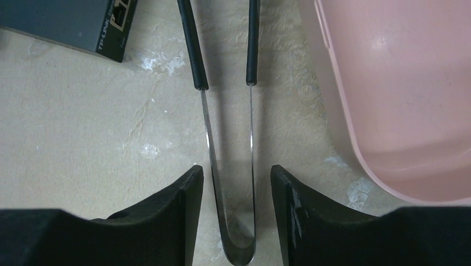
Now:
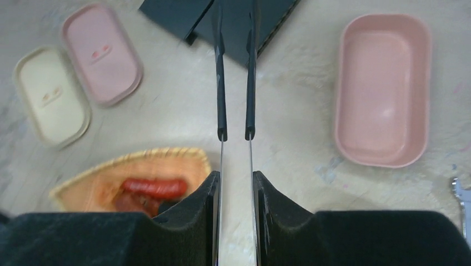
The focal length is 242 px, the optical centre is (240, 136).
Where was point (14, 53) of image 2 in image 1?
out of view
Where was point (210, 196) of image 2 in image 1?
on the gripper
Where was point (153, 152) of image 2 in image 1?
out of view
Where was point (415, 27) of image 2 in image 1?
out of view
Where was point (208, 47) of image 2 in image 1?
[27, 41]
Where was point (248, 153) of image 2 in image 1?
hidden
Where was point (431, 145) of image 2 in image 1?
out of view
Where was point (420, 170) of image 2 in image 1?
out of view
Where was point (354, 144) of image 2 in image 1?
[387, 142]
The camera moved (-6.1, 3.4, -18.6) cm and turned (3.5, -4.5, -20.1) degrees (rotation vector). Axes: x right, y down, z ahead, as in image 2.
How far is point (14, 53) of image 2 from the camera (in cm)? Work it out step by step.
In image 1: out of view, so can't triangulate
Depth ≈ 44.8 cm
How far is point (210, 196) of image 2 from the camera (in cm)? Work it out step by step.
In image 1: it moves with the camera, so can't triangulate
Depth ≈ 9.6 cm
